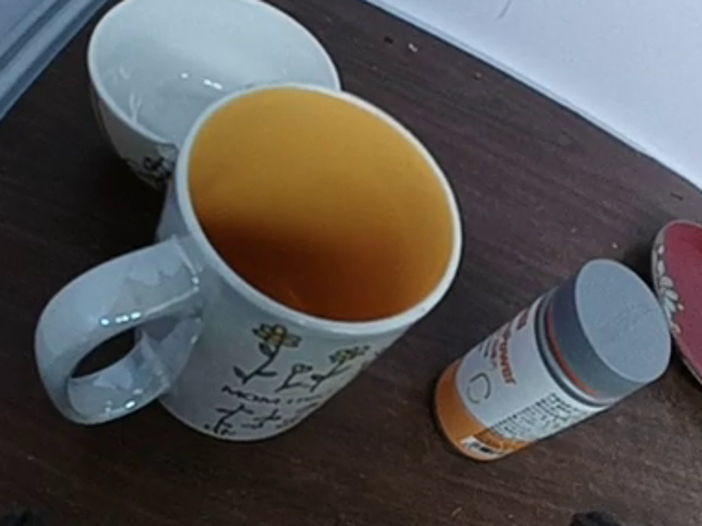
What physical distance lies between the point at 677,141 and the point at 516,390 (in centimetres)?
40.4

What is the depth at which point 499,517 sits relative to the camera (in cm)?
27.8

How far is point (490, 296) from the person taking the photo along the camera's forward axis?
1.138 ft

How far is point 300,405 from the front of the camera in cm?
20.8

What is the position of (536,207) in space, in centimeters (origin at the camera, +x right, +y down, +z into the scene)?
(12.5, -3.6, 40.4)

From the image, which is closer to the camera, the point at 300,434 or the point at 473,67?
the point at 300,434

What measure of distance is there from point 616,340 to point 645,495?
17.1 centimetres

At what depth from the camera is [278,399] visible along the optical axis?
19.6 cm

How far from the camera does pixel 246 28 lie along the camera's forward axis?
0.302 meters

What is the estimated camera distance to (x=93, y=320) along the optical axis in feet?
0.484

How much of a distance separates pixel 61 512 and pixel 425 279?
0.525 ft

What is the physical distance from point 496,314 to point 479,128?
0.148 metres

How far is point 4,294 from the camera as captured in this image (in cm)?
23.8

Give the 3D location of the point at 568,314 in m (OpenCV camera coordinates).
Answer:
(0.078, 0.019, 0.214)

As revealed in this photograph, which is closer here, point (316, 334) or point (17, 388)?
point (316, 334)

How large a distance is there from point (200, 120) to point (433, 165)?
0.076 meters

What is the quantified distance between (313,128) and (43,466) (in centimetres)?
16.4

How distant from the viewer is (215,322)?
166mm

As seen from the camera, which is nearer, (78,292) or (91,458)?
(78,292)

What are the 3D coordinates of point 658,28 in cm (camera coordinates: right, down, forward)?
(25.6, -18.8, 44.5)

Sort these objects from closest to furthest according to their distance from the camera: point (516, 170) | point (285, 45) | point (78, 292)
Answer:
point (78, 292) < point (285, 45) < point (516, 170)

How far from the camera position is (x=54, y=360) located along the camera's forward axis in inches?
5.97

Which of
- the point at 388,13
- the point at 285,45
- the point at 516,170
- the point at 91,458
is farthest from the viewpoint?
the point at 388,13
